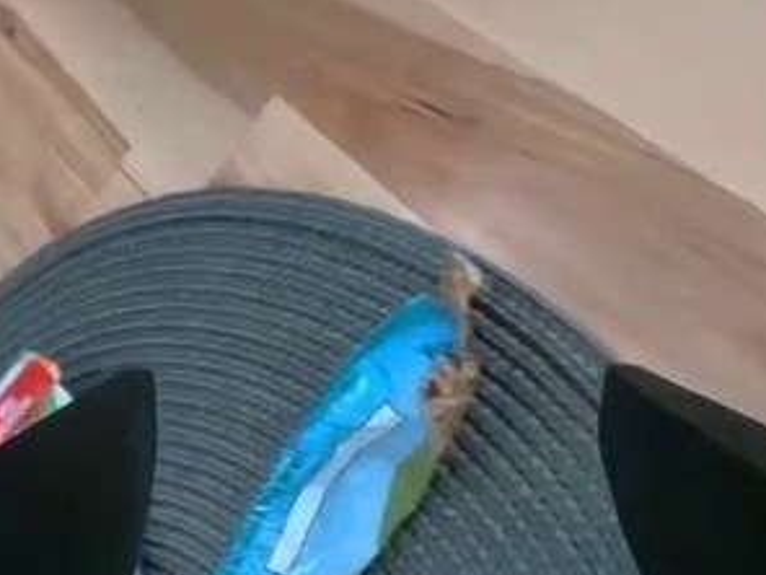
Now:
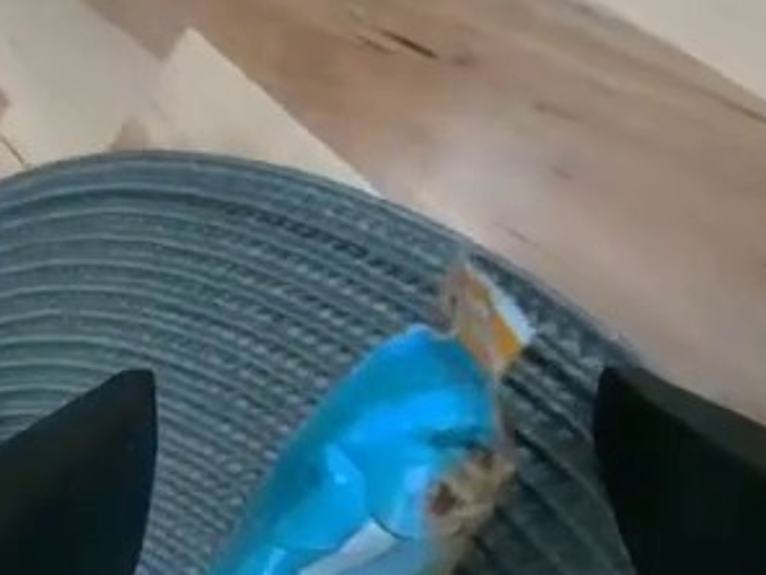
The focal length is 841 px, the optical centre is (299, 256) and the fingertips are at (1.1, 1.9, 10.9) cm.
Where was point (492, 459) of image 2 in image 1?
[462, 364]
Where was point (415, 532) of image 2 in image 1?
[413, 412]
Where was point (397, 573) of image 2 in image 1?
[404, 448]
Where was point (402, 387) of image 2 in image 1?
[408, 323]
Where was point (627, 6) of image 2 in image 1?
[580, 88]
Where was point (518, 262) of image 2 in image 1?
[498, 262]
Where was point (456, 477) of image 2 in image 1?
[439, 376]
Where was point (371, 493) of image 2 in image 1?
[386, 387]
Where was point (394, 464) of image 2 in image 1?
[401, 367]
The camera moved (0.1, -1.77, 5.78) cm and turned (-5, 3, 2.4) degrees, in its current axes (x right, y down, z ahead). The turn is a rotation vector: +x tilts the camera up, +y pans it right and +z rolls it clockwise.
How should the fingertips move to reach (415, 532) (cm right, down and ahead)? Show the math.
Match in image 1: (413, 412)
Lens distortion: small
Corrected for the turn = (413, 412) rotated by (5, -3, -2.4) degrees = (372, 333)
Parallax in y = 333 - 532 = -199 px
Pixels from centre = 333 - 256 = 77 px
Depth = (focal length * move down - pixels from centre * move ahead) / parallax = (841 * (-1.77) - 77 * 5.78) / (-199) = (-1488.57 - 445.06) / (-199) = -1933.63 / (-199) = 9.7 cm
Right of the camera = (x - centre x) * depth / focal length = (415 - 299) * 9.7 / 841 = 1.3 cm
Down from the camera = (y - centre y) * depth / focal length = (532 - 256) * 9.7 / 841 = 3.2 cm
Offset = (right, down, depth) - fingertips = (1.3, 3.2, 9.7) - (1.1, 1.9, 10.9) = (0.2, 1.3, -1.2) cm
Between the fingers? yes
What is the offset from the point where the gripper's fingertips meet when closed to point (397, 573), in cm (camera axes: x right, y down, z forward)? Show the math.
Match in image 1: (404, 448)
Lens distortion: small
Corrected for the turn = (404, 448) rotated by (5, -3, -2.4) degrees = (364, 368)
Parallax in y = 368 - 573 = -205 px
Pixels from centre = 368 - 256 = 112 px
Depth = (focal length * move down - pixels from centre * move ahead) / parallax = (841 * (-1.77) - 112 * 5.78) / (-205) = (-1488.57 - 647.36) / (-205) = -2135.93 / (-205) = 10.4 cm
Right of the camera = (x - centre x) * depth / focal length = (397 - 299) * 10.4 / 841 = 1.2 cm
Down from the camera = (y - centre y) * depth / focal length = (573 - 256) * 10.4 / 841 = 3.9 cm
Offset = (right, down, depth) - fingertips = (1.2, 3.9, 10.4) - (1.1, 1.9, 10.9) = (0.1, 2.0, -0.5) cm
Between the fingers? maybe
